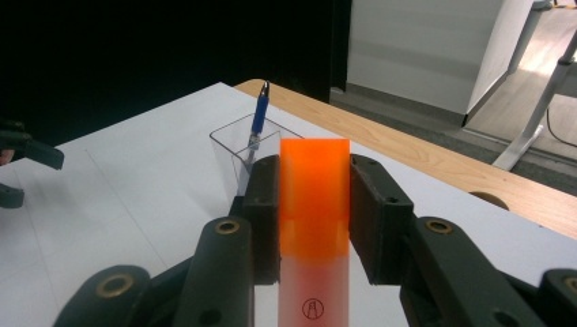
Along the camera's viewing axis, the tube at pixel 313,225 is 0.087 metres out.
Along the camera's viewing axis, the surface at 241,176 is 0.282 metres out.
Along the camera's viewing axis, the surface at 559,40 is 2.464 metres out.
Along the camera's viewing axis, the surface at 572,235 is 0.313 metres out.
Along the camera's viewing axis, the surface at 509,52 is 1.774 metres out.
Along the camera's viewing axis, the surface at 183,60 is 1.074 metres out.
